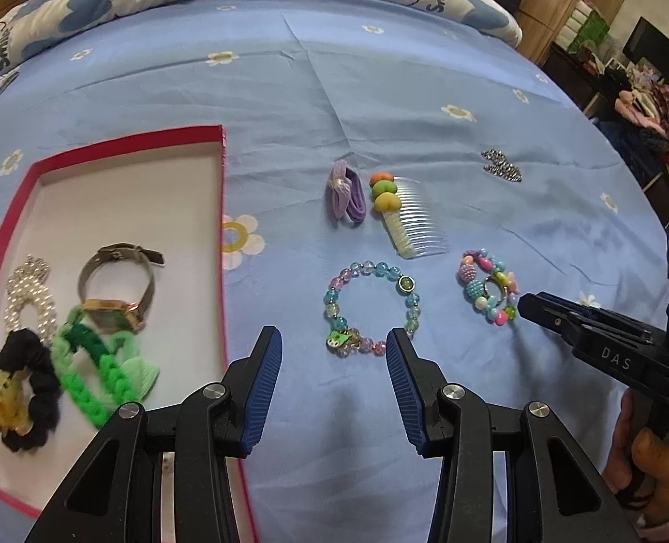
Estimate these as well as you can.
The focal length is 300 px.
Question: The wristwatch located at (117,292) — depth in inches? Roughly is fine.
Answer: Looks like 6 inches.

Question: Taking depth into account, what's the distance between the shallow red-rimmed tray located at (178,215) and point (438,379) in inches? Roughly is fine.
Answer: Around 8 inches, point to point.

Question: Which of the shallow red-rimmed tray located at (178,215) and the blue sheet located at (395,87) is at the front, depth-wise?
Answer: the shallow red-rimmed tray

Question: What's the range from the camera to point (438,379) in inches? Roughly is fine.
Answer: Point (438,379) sits about 3 inches away.

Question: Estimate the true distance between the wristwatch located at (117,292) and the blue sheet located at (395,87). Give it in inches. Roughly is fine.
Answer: approx 15 inches

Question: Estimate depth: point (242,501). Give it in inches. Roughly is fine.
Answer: The camera is 5 inches from point (242,501).

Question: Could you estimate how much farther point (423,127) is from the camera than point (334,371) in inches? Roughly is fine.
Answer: Point (423,127) is farther by 5 inches.

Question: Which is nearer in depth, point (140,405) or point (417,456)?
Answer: Looks like point (140,405).

